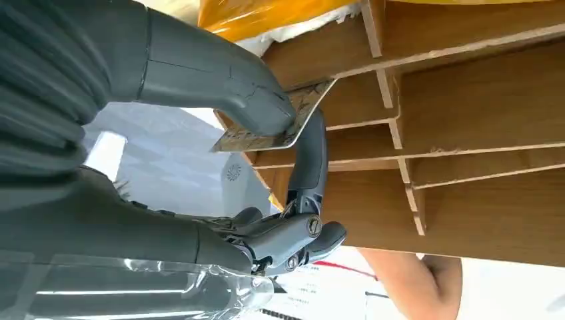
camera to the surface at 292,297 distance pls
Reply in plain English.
The camera is separated from the surface at 292,297 by 226 inches.
